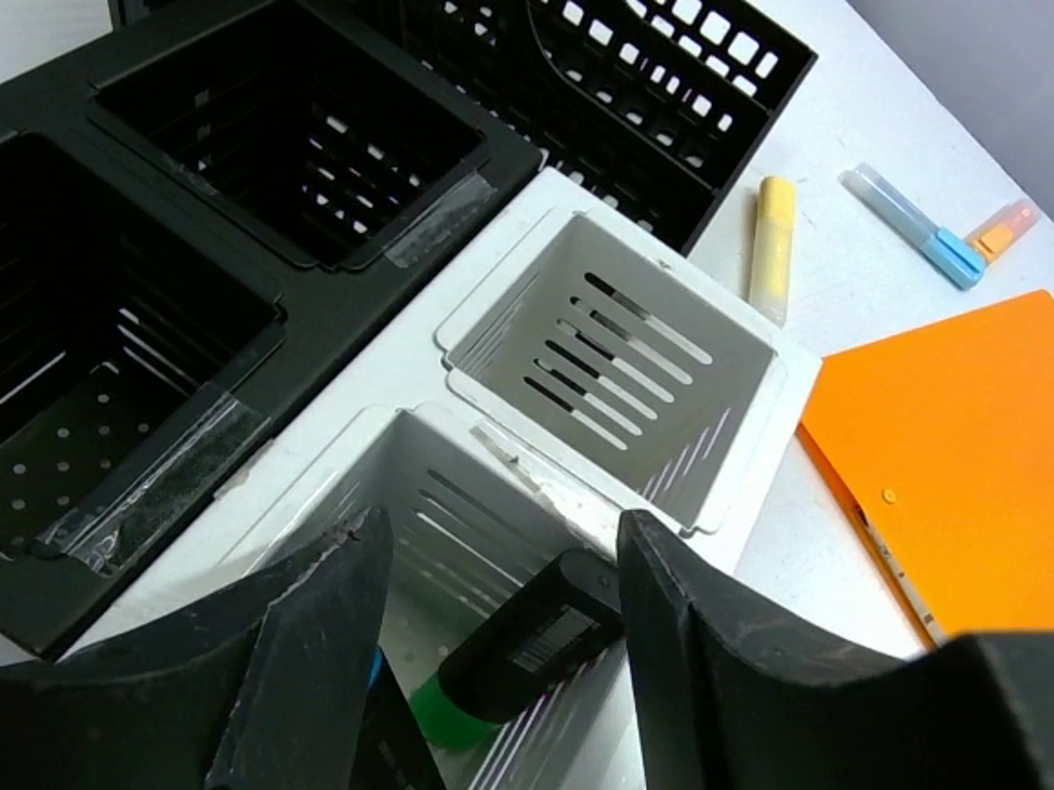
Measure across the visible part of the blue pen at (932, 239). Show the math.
Actual size ≈ 11.6 cm
Endpoints: (854, 169), (978, 279)
Size in pixels = sqrt((978 - 854)^2 + (279 - 169)^2) = 166 px
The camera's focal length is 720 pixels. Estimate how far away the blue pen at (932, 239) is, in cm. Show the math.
Depth = focal length * actual size / size in pixels = 720 * 11.6 / 166 = 50.3 cm
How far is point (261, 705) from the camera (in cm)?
8.0
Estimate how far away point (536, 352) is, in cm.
27.1
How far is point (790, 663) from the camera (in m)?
0.07
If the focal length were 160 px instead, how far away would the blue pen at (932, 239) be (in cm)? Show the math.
Depth = focal length * actual size / size in pixels = 160 * 11.6 / 166 = 11.2 cm
